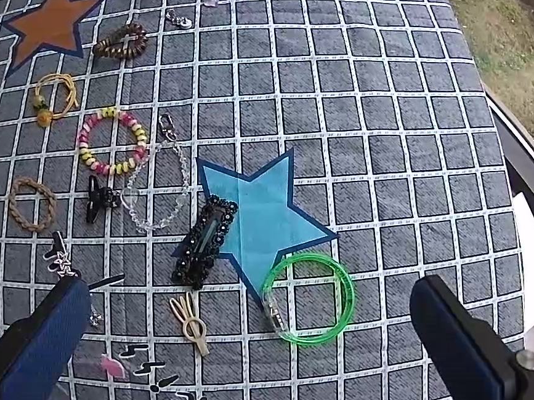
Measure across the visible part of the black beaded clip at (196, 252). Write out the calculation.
Real size ≈ 7.9 cm
Opposite edges: (183, 284), (221, 198)
Size in pixels = √((221 − 183)² + (284 − 198)²) = 94 px
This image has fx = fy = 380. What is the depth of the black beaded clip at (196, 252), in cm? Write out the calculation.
Depth = focal length × real size / size in pixels = 380 × 7.9 / 94 = 31.9 cm
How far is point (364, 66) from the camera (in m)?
0.368
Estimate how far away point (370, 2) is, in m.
0.396
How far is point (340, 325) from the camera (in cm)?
28.3
